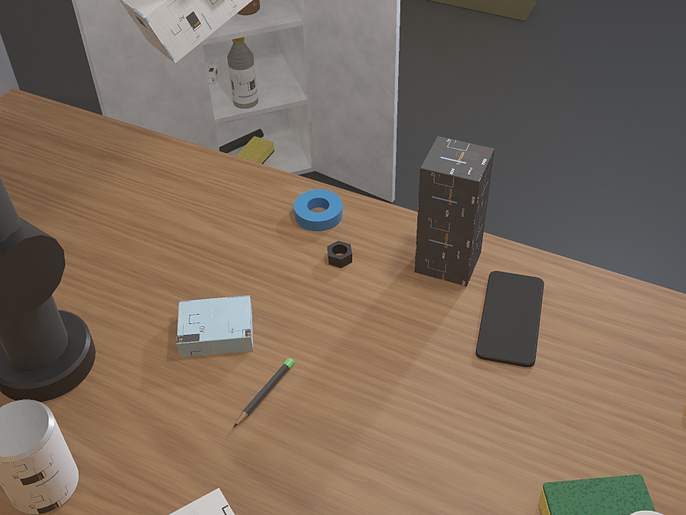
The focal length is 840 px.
Which is farther away in this picture, the phone at pixel 510,319 or the surface at 459,471?
=> That would be the phone at pixel 510,319.
Out of the surface at 331,159 and the surface at 476,252, which one is the farther away?
=> Probably the surface at 331,159.
Which one is deeper in the image, the nut at pixel 337,249 or the surface at 116,59?
=> The surface at 116,59, it's more distant.
When you look at this photo, can you tell me which of the two, the surface at 563,209 or the box at pixel 214,326, is positioned farther away from the camera that took it?
=> The surface at 563,209, I'd say.
I'd like the distance from the camera to the surface at 333,245. A rough figure will do.
=> About 115 centimeters.
What depth would a depth sensor at the camera report for the surface at 497,231? A rough figure will do.
=> Its depth is about 216 centimeters.
